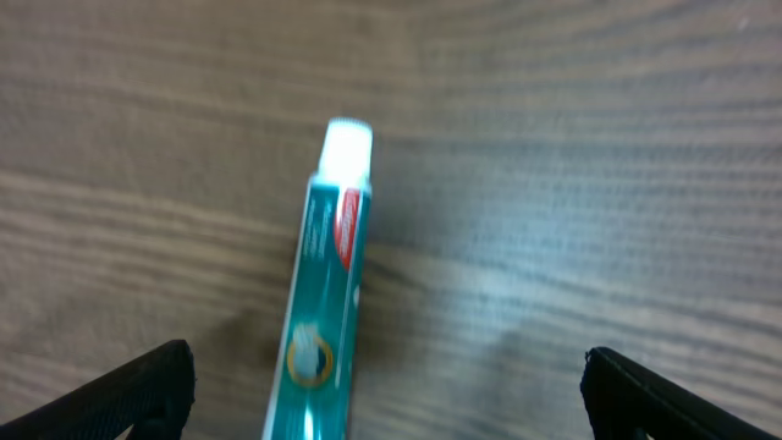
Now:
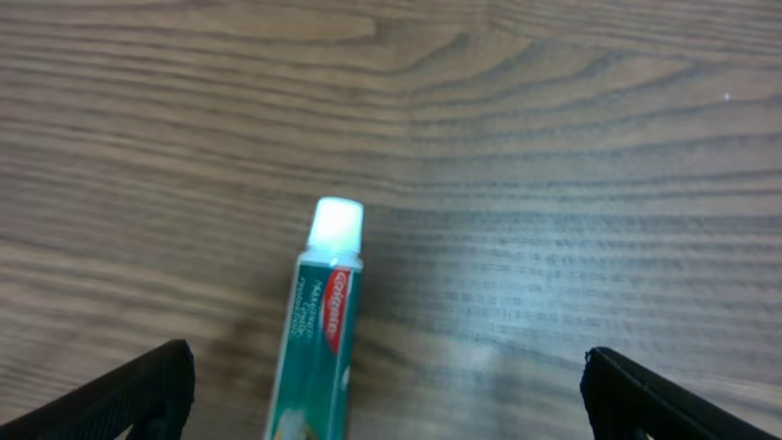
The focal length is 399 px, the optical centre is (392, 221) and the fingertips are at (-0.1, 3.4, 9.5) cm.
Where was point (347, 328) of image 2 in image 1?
[358, 249]
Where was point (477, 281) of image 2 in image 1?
[483, 209]
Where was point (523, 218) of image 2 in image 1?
[530, 147]
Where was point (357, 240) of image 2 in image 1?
[367, 163]
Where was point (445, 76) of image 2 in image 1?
[454, 5]
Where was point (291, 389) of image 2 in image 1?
[305, 302]
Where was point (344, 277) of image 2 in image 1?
[354, 200]
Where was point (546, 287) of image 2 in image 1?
[552, 215]
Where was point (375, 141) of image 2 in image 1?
[383, 71]
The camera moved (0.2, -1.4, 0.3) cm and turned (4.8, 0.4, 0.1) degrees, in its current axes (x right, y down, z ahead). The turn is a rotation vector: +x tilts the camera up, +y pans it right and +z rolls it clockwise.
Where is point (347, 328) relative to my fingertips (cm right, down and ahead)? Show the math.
Same point in image 1: (358, 249)
Lens distortion: small
Without the rotation = (358, 249) rotated by (-4.8, -0.4, -0.1) degrees = (355, 283)
Disparity in y = 283 − 328 = -45 px
Pixels from centre = 283 − 221 = 62 px
Depth = (focal length × move down − pixels from centre × move ahead) / disparity = (399 × (-1.4) − 62 × 0.3) / (-45) = (-558.6 − 18.6) / (-45) = -577.2 / (-45) = 12.8 cm
Right of the camera = (x − centre x) × depth / focal length = (347 − 392) × 12.8 / 399 = -1.4 cm
Down from the camera = (y − centre y) × depth / focal length = (328 − 221) × 12.8 / 399 = 3.4 cm
From the fingertips = (right, down, depth) − fingertips = (-1.4, 3.4, 12.8) − (-0.1, 3.4, 9.5) = (-1.3, 0.0, 3.3) cm
Between the fingers? no
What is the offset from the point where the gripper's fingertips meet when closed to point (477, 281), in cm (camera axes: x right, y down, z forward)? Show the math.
Same point in image 1: (483, 209)
Lens distortion: small
Without the rotation = (483, 209) rotated by (-4.8, -0.4, -0.1) degrees = (480, 242)
Disparity in y = 242 − 281 = -39 px
Pixels from centre = 242 − 221 = 21 px
Depth = (focal length × move down − pixels from centre × move ahead) / disparity = (399 × (-1.4) − 21 × 0.3) / (-39) = (-558.6 − 6.3) / (-39) = -564.9 / (-39) = 14.5 cm
Right of the camera = (x − centre x) × depth / focal length = (477 − 392) × 14.5 / 399 = 3.1 cm
Down from the camera = (y − centre y) × depth / focal length = (281 − 221) × 14.5 / 399 = 2.2 cm
From the fingertips = (right, down, depth) − fingertips = (3.1, 2.2, 14.5) − (-0.1, 3.4, 9.5) = (3.2, -1.2, 5.0) cm
Between the fingers? no
